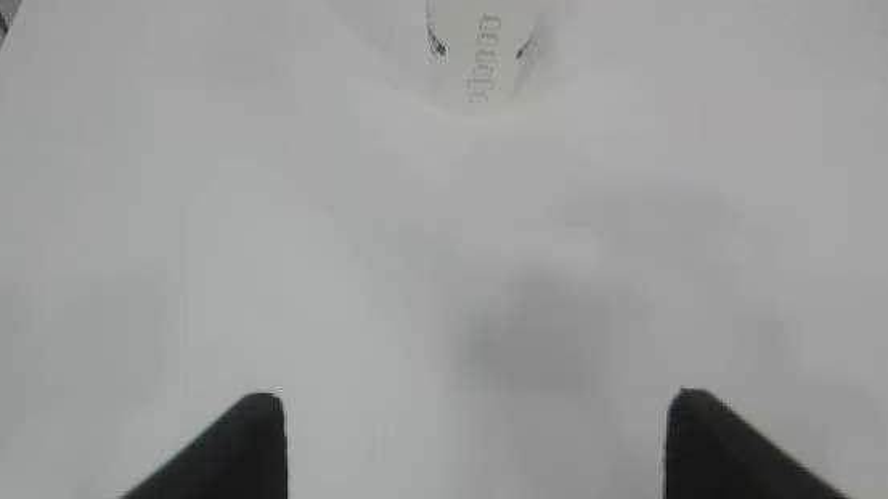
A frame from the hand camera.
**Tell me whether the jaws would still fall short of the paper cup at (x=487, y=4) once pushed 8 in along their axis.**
yep

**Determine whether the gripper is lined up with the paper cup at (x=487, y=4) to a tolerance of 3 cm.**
nope

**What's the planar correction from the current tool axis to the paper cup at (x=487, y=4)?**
right 0.2 in; up 1.9 in

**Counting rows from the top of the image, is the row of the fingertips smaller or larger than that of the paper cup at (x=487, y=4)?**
larger

